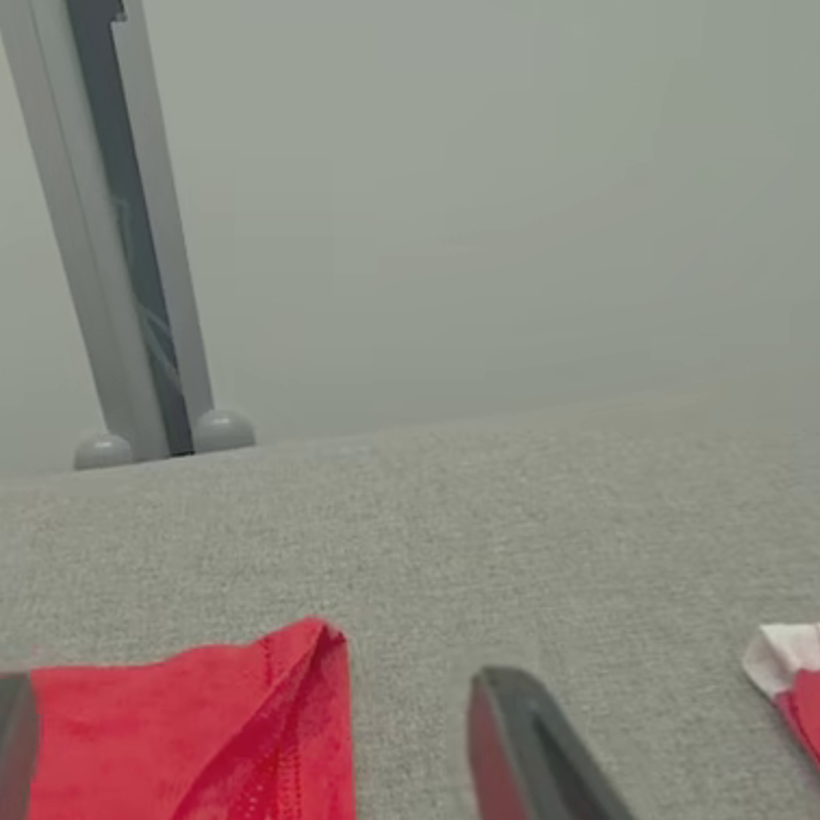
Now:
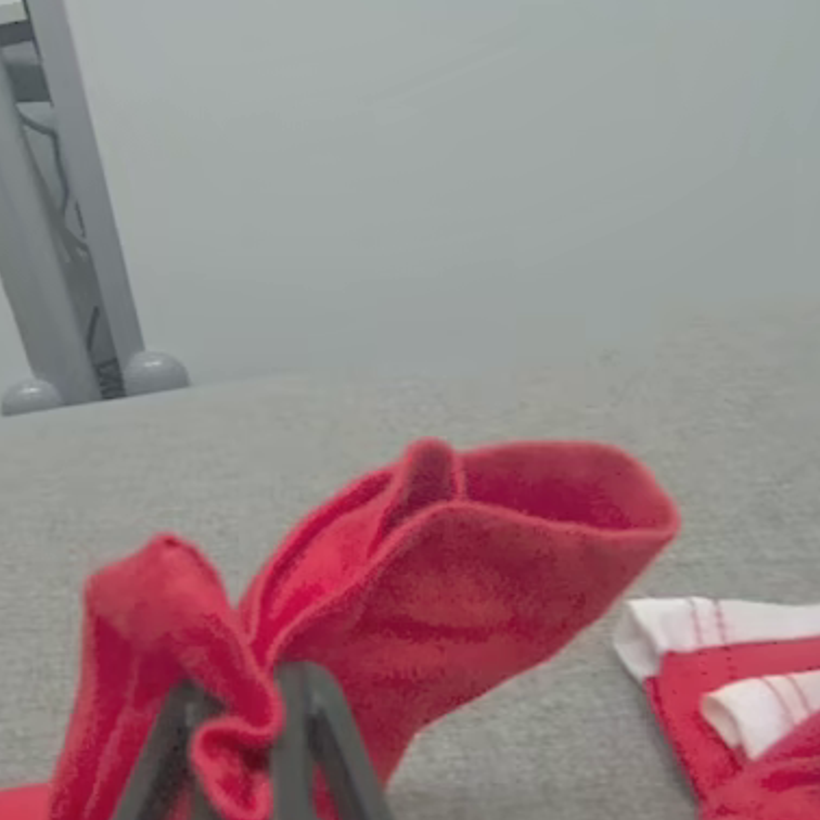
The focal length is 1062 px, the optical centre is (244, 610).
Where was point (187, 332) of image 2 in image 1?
[253, 394]
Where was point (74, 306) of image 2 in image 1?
[149, 370]
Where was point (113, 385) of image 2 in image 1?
[184, 440]
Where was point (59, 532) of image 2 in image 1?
[206, 568]
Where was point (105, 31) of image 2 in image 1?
[193, 117]
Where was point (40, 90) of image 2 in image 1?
[129, 169]
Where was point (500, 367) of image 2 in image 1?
[594, 426]
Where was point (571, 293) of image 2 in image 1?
[621, 363]
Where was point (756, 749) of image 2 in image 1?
out of view
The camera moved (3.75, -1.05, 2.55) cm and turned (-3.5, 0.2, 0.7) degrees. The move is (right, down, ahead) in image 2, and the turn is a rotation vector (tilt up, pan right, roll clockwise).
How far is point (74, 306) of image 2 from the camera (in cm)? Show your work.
Same point in image 1: (149, 370)
Lens distortion: small
Corrected for the turn = (149, 370) rotated by (3.5, -0.2, -0.7) degrees = (140, 302)
Shift in x = 140 − 74 = 66 px
Pixels from centre = 140 − 244 = -104 px
Depth = (focal length × move right − pixels from centre × move ahead) ÷ shift = (1062 × 3.75 − (-104) × 2.55) ÷ 66 = (3982.5 − (-265.2)) ÷ 66 = 4247.7 ÷ 66 = 64.4 cm
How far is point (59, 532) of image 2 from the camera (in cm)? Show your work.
Same point in image 1: (206, 568)
Lens distortion: small
Corrected for the turn = (206, 568) rotated by (3.5, -0.2, -0.7) degrees = (201, 503)
Shift in x = 201 − 59 = 142 px
Pixels from centre = 201 − 244 = -43 px
Depth = (focal length × move right − pixels from centre × move ahead) ÷ shift = (1062 × 3.75 − (-43) × 2.55) ÷ 142 = (3982.5 − (-109.65)) ÷ 142 = 4092.15 ÷ 142 = 28.8 cm
